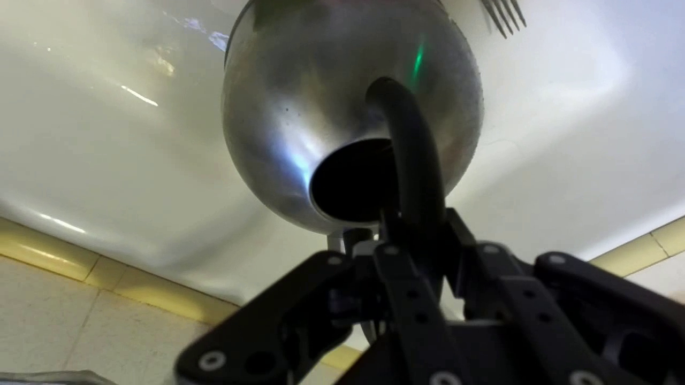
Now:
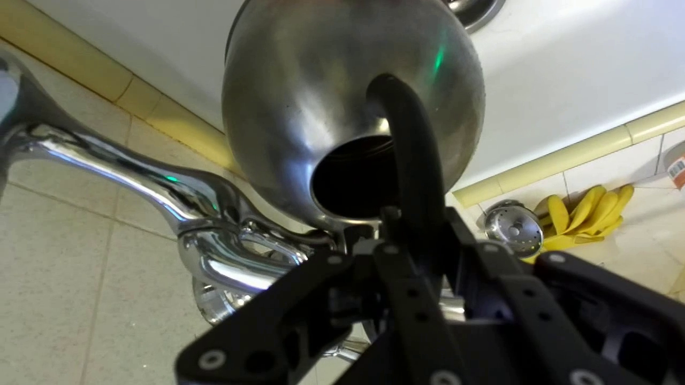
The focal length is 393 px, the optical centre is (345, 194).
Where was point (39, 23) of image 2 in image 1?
[17, 233]
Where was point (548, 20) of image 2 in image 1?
[538, 125]
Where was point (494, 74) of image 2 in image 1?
[494, 185]
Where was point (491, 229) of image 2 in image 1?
hidden
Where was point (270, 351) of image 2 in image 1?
on the gripper
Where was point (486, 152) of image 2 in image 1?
hidden
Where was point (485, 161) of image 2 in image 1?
hidden
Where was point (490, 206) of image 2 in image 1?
hidden
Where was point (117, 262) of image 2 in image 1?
out of view
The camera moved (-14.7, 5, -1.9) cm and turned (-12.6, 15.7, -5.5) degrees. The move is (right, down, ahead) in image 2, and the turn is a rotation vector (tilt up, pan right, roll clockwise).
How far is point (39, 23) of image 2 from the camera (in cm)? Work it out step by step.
In image 1: (17, 233)
Lens distortion: small
Corrected for the turn = (17, 233) rotated by (12.6, -15.7, 5.5) degrees = (-234, 94)
Disparity in x = -234 − 39 = -273 px
Pixels from centre = -234 − 345 = -579 px
Depth = (focal length × move right − pixels from centre × move ahead) ÷ disparity = (393 × (-14.7) − (-579) × (-1.9)) ÷ (-273) = (-5777.1 − 1100.1) ÷ (-273) = -6877.2 ÷ (-273) = 25.2 cm
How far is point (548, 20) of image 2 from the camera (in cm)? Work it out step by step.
In image 1: (538, 125)
Lens distortion: small
Corrected for the turn = (538, 125) rotated by (12.6, -15.7, 5.5) degrees = (434, 55)
Disparity in x = 434 − 548 = -114 px
Pixels from centre = 434 − 345 = 89 px
Depth = (focal length × move right − pixels from centre × move ahead) ÷ disparity = (393 × (-14.7) − 89 × (-1.9)) ÷ (-114) = (-5777.1 − (-169.1)) ÷ (-114) = -5608 ÷ (-114) = 49.2 cm
